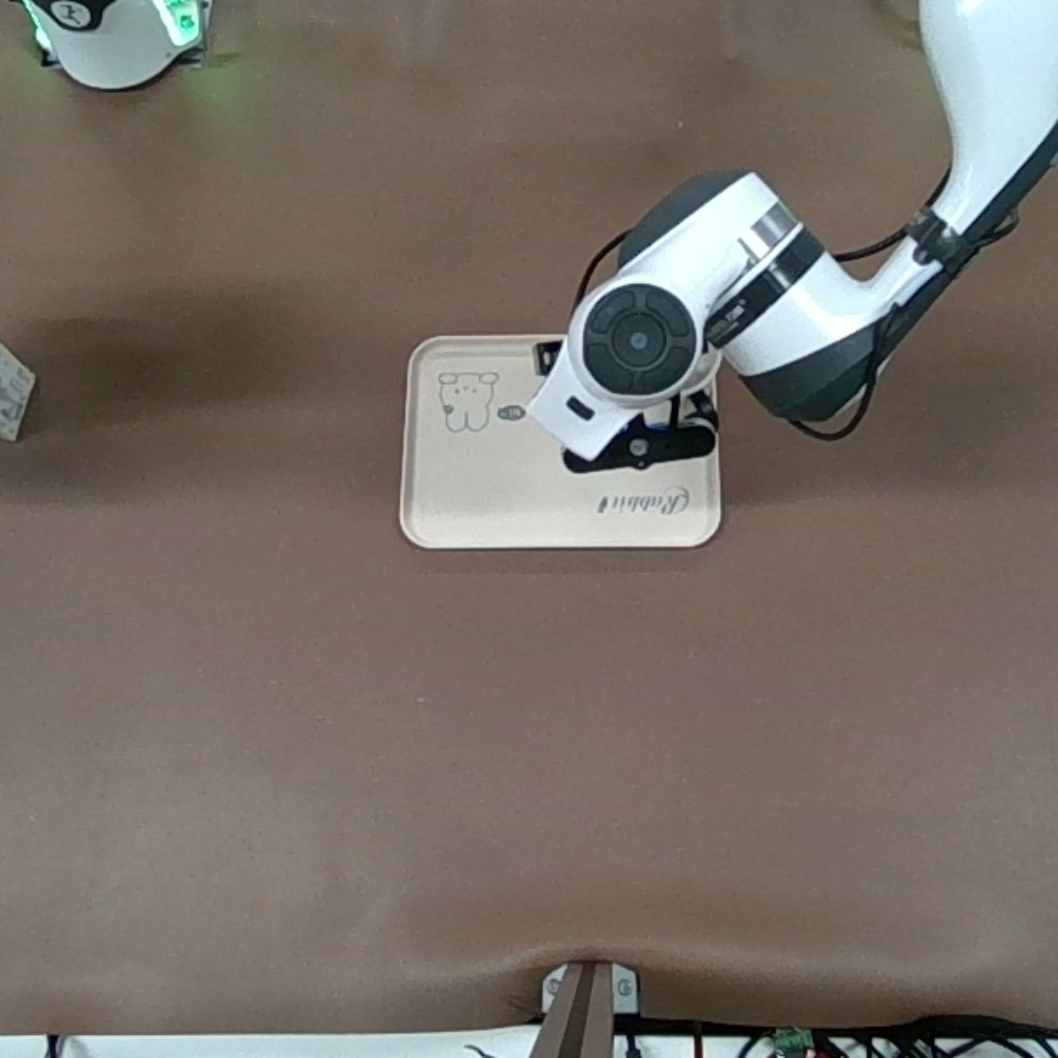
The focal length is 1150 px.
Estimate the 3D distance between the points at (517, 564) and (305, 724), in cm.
24.0
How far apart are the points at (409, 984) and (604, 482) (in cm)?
47.0
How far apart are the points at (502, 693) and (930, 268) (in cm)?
56.2
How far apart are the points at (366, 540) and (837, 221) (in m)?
0.588
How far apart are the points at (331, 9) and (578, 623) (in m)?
0.759
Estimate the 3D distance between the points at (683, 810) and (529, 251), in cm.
57.5
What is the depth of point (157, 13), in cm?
123.5
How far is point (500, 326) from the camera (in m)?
1.171
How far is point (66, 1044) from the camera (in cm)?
94.6
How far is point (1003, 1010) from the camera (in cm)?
94.4
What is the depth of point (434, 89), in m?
1.274
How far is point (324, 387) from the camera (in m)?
1.151
